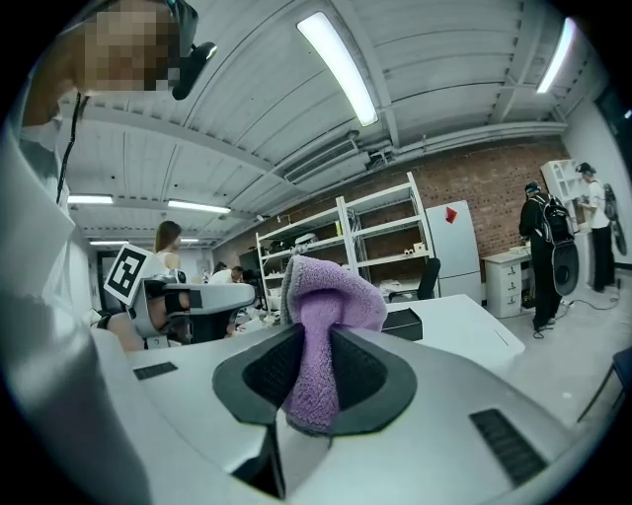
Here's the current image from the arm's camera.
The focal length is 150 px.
Camera distance of point (x=185, y=181)?
Answer: 2.04 m.
Now find how far the cloth at (x=331, y=291) is from point (x=185, y=181).
Answer: 3.35 m.
Which has the larger distance to the camera, the cloth at (x=331, y=291) or point (x=253, y=163)?
Answer: Point (x=253, y=163).
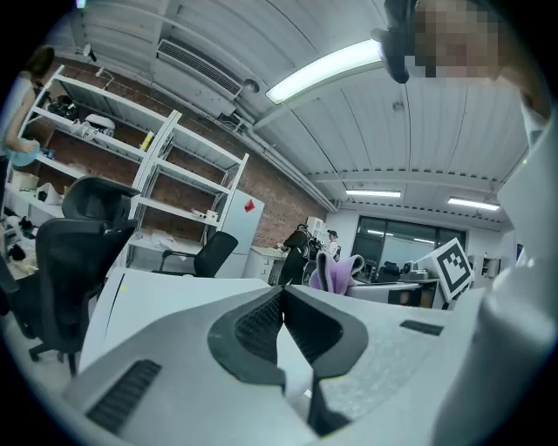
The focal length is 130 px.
Camera distance of the cloth at (x=335, y=272)?
Answer: 0.18 m.
Now find how far point (x=370, y=141) is from the cloth at (x=335, y=272).
Answer: 2.48 m.
Which has the larger distance to the camera, point (x=370, y=141) or point (x=250, y=150)?
Answer: Point (x=250, y=150).
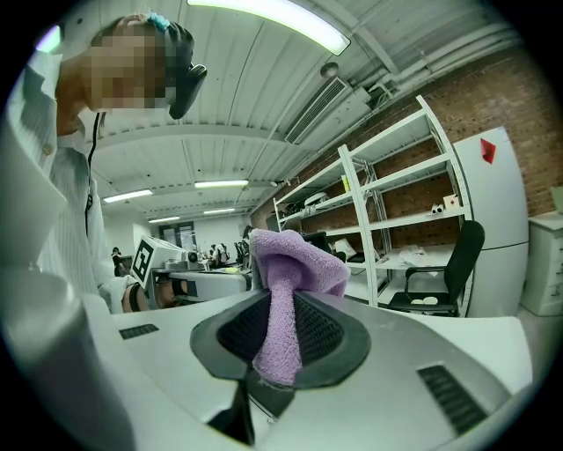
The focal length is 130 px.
Camera distance of the cloth at (x=286, y=264)?
Answer: 0.11 m.
Now find how far the cloth at (x=286, y=264) is from point (x=181, y=146).
Answer: 2.86 m.
Which has the larger distance to the camera, point (x=351, y=136) or point (x=244, y=166)?
Answer: Point (x=244, y=166).
